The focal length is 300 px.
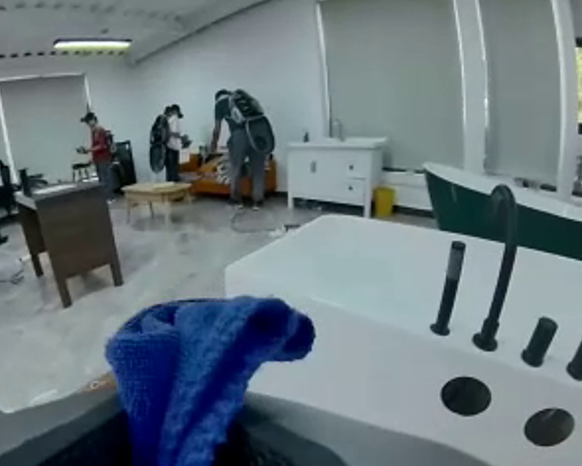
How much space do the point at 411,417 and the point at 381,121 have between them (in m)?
3.39

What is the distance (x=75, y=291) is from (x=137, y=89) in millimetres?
4756

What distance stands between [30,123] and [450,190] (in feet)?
18.83

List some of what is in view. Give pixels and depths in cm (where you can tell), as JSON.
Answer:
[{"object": "blue cloth", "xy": [192, 380]}, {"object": "white tub", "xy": [377, 291], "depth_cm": 80.7}]

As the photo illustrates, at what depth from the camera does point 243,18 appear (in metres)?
3.66

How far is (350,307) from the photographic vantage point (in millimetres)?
734

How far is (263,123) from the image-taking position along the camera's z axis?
3476 millimetres

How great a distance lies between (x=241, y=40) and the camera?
3.80m

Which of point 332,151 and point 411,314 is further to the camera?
point 332,151

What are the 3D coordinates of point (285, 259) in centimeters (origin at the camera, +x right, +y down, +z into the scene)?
(-1.7, 8.5, 98.5)

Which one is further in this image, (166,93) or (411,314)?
(166,93)

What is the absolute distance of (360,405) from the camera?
0.76 meters

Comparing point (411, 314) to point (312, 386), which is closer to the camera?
point (411, 314)

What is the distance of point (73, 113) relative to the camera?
13.621 ft

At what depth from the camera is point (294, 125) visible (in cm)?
389.5

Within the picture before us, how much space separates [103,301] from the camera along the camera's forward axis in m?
1.65

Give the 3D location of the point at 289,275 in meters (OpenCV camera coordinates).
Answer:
(-0.003, 0.121, 0.880)

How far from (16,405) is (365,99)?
4082mm
